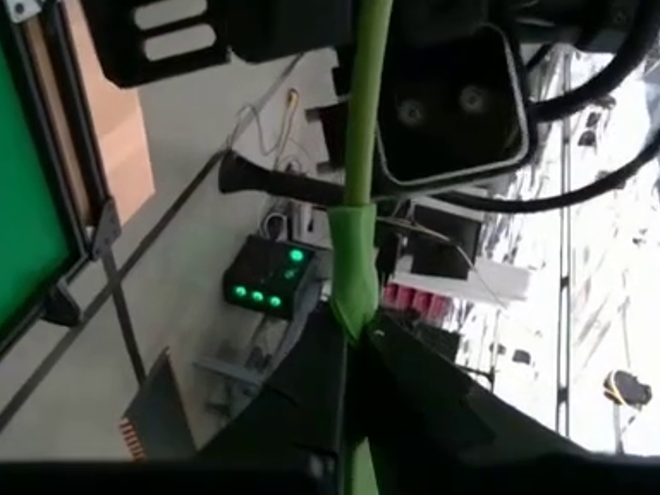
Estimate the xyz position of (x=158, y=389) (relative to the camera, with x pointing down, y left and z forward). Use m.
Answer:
(0.768, 0.929, 2.954)

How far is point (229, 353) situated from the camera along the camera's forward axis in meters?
3.911

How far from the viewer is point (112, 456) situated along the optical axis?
2608 mm

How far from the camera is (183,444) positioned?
11.423 feet

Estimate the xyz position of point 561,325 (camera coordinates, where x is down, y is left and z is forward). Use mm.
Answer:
(640, -1875, 4715)

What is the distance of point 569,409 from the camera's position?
4186 millimetres

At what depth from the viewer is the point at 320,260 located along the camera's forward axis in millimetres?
3830

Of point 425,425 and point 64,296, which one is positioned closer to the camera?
point 425,425

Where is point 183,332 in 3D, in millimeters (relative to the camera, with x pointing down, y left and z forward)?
(480, 833, 3092)

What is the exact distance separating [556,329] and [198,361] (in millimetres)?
2968

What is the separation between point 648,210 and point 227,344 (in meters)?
3.499

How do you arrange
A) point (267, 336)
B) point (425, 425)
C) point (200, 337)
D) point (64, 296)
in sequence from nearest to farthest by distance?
point (425, 425) → point (64, 296) → point (200, 337) → point (267, 336)

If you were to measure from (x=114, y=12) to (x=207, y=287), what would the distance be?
3232mm

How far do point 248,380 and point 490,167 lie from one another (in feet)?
11.032

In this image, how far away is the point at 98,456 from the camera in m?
2.498

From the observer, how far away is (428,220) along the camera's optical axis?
4.306 meters

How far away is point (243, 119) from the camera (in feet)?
10.771

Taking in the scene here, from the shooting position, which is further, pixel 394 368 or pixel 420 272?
pixel 420 272

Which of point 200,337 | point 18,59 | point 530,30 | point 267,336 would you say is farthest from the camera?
point 267,336

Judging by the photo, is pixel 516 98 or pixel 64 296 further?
pixel 64 296

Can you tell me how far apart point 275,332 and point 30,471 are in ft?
13.049

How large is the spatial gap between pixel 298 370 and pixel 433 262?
4303mm

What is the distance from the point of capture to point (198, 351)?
338.4cm
